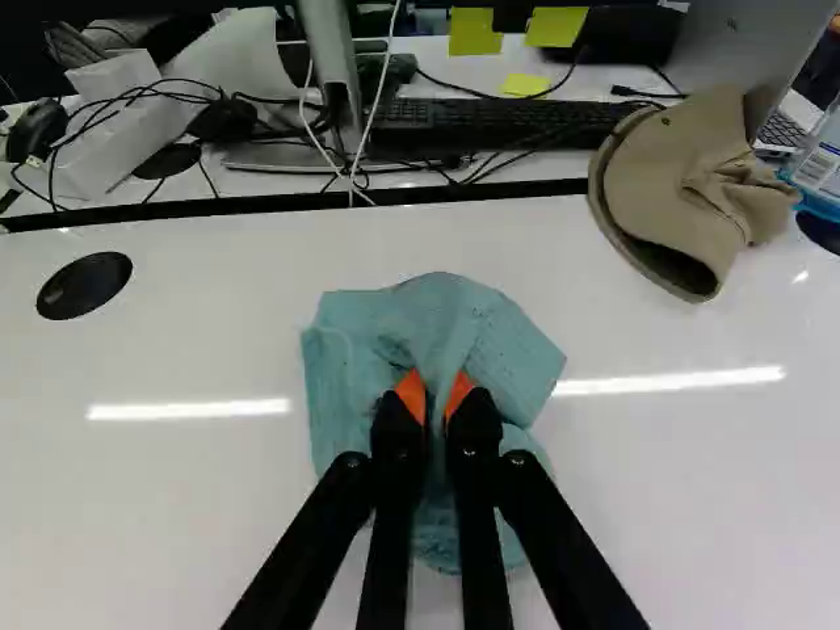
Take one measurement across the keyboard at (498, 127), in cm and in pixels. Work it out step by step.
Real span: about 31.8 cm
Edge pixels: (372, 127), (613, 127)
Span in pixels = 613 - 372 = 241 px
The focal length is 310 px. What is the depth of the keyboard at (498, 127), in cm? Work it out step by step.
Distance from the camera = focal length * real span / span in pixels = 310 * 31.8 / 241 = 40.9 cm
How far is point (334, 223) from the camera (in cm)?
35.3
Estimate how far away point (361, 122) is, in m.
0.383
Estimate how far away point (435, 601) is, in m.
0.170
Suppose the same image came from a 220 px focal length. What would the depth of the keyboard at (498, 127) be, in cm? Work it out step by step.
Distance from the camera = focal length * real span / span in pixels = 220 * 31.8 / 241 = 29.0 cm
